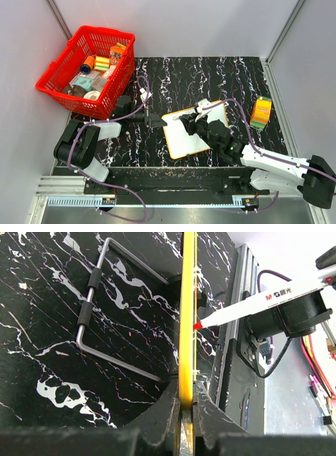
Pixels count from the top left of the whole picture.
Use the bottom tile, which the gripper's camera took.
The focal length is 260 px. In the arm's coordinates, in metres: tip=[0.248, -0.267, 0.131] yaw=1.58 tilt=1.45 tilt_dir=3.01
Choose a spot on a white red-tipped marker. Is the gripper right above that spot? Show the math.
White red-tipped marker: pixel (267, 302)
Going straight down, the gripper lands at: (80, 423)
Error right in the image ≈ 0.011 m
Error up in the image ≈ 0.041 m
Image right, in the arm's axes = (cos(yaw), sin(yaw)) = (cos(1.58), sin(1.58)) = (-0.009, 1.000)
Image up, in the arm's axes = (-sin(yaw), cos(yaw)) = (-1.000, -0.009)
Move = error right × image right + error up × image up = 0.011 × (-0.009, 1.000) + 0.041 × (-1.000, -0.009) = (-0.041, 0.011) m
Target = tip + move = (0.248, -0.267) + (-0.041, 0.011) = (0.207, -0.256) m
Distance to move = √((-0.041)² + 0.011²) = 0.042 m
Lined up (within 0.02 m)? 0.042 ≥ 0.02, so no
